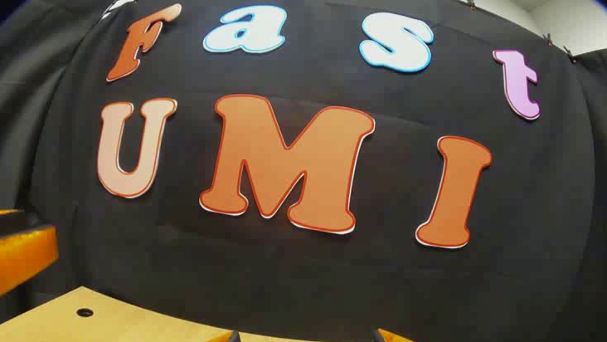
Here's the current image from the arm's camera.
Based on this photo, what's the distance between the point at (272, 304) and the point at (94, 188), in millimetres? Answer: Close to 613mm.
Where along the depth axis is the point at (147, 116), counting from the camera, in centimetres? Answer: Maybe 59.3cm.
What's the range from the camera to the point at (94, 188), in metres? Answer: That's 0.577m.
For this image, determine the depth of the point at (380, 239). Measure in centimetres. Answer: Roughly 55.4cm from the viewpoint.
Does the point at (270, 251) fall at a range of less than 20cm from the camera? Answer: no
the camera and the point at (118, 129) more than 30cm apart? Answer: yes
